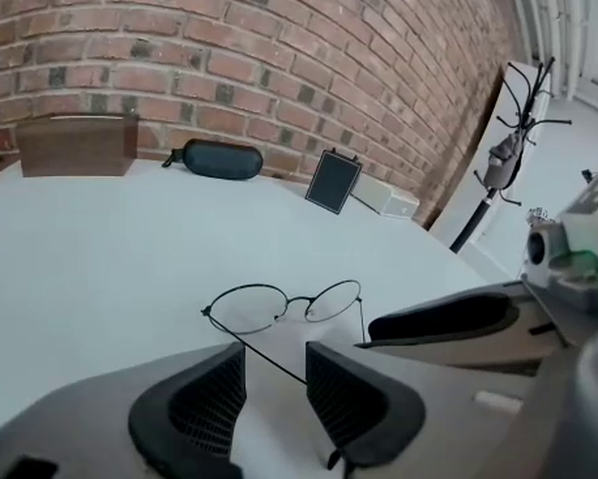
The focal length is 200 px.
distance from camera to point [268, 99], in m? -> 0.405 metres
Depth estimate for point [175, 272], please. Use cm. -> 15.8 centimetres
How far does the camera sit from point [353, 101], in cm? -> 50.4 centimetres
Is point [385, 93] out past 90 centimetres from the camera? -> no
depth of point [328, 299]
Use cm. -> 20.8 centimetres
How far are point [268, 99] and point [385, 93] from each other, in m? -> 0.396 metres
